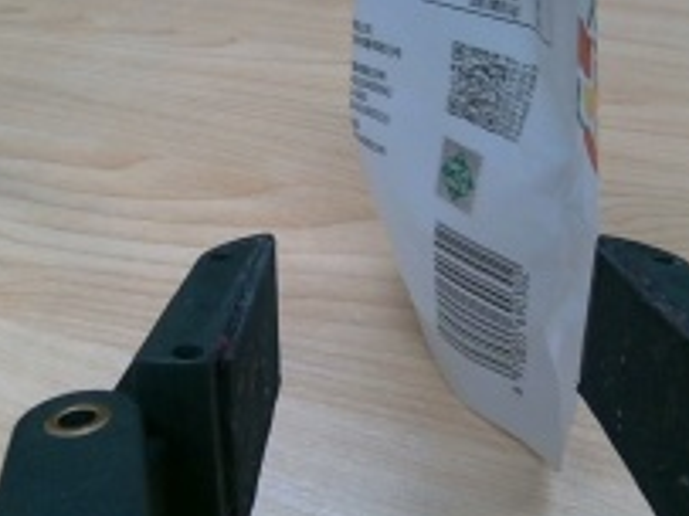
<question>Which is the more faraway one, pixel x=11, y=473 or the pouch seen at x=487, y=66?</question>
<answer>pouch seen at x=487, y=66</answer>
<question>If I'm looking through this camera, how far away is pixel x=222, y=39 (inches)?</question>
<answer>13.3</answer>
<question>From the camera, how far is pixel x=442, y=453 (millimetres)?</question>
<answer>168</answer>
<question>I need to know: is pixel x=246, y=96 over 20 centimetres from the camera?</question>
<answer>yes</answer>
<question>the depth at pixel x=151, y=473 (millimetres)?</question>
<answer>68</answer>
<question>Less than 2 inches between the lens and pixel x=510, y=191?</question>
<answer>no</answer>
